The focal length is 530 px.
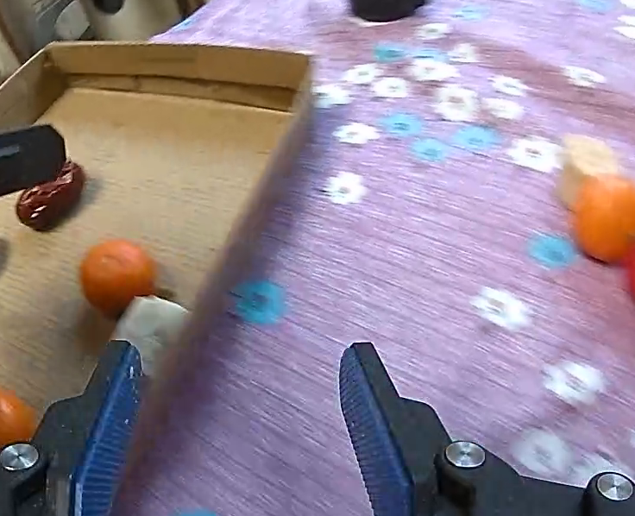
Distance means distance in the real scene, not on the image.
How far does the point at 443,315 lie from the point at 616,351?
0.245 ft

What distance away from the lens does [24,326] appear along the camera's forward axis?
8.80 inches

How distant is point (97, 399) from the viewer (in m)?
0.09

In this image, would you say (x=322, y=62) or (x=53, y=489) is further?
(x=322, y=62)

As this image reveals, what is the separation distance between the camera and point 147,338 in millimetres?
191

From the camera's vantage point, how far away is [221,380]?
20.7 cm

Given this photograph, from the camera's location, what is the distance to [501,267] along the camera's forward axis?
0.22 meters

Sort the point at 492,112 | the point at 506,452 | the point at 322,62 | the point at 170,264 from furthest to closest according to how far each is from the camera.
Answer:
1. the point at 322,62
2. the point at 492,112
3. the point at 170,264
4. the point at 506,452

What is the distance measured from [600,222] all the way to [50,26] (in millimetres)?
2257

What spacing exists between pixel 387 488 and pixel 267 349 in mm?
133

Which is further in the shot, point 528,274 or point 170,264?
point 170,264

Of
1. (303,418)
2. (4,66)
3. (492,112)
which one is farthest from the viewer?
(4,66)

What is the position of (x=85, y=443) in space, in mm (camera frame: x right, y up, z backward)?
(-38, -32, -80)

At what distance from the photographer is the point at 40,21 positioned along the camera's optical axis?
1.80m

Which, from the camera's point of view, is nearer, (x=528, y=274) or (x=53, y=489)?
(x=53, y=489)

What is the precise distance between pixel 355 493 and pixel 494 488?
109mm

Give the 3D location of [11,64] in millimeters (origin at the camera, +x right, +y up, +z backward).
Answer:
(-1193, 762, -1744)

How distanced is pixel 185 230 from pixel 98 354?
2.94 inches

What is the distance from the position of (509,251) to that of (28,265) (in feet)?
0.77

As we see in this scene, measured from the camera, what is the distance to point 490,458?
8.1cm

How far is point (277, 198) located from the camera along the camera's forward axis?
0.26m

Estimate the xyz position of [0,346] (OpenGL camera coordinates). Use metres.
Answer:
(-0.148, -0.045, -0.217)

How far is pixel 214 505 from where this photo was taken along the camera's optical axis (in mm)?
175
